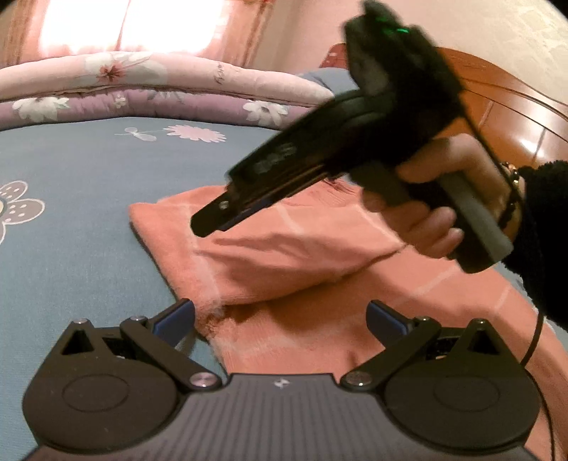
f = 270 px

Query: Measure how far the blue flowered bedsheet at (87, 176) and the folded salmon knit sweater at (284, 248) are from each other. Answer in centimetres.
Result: 28.0 centimetres
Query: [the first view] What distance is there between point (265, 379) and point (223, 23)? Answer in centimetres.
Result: 245.4 centimetres
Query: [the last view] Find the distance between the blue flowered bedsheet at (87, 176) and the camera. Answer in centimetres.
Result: 27.9 centimetres
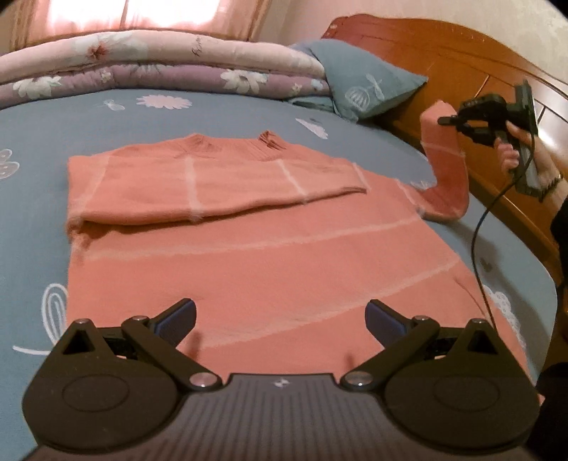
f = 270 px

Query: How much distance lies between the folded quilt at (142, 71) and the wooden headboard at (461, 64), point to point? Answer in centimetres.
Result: 117.1 centimetres
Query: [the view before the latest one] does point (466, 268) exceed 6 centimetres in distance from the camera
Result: Yep
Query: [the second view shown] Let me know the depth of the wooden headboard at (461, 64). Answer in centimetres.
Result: 69.5 centimetres
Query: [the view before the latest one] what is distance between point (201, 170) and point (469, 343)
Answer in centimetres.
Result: 38.7 centimetres
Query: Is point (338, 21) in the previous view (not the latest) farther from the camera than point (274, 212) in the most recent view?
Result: Yep
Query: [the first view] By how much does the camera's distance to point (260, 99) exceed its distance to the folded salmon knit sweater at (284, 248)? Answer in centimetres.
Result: 55.2 centimetres
